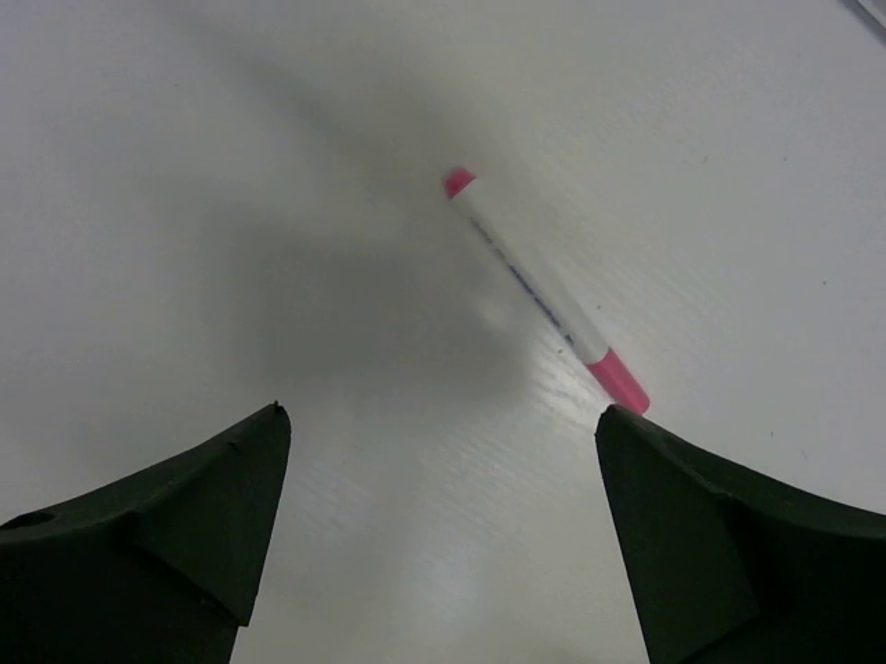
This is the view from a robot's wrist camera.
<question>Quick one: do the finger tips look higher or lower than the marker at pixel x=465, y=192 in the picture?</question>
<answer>lower</answer>
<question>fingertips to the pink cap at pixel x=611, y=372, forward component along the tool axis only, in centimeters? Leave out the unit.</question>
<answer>5.5</answer>
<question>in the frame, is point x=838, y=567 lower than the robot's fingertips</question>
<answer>yes</answer>
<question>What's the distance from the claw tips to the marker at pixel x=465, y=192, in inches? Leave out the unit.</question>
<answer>4.0</answer>
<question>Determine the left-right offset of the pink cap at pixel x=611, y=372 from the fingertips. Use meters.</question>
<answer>right 0.068</answer>
